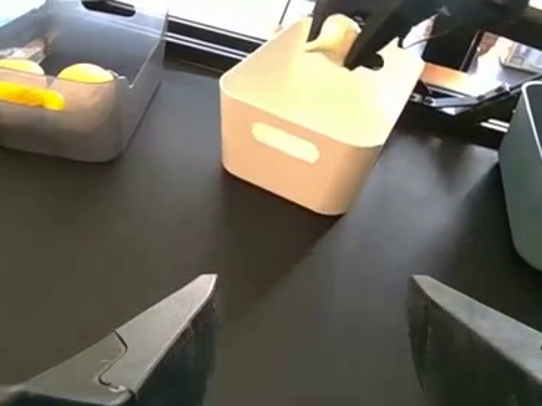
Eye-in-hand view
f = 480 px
The vector from pixel x=533, y=203 to the white basket seen at x=302, y=132 has a length of 19.2 cm.
The white basket seen at x=302, y=132 is at a depth of 35.4 cm.
Between pixel x=98, y=232 and pixel x=291, y=104, the one that comes first in depth is pixel x=98, y=232.
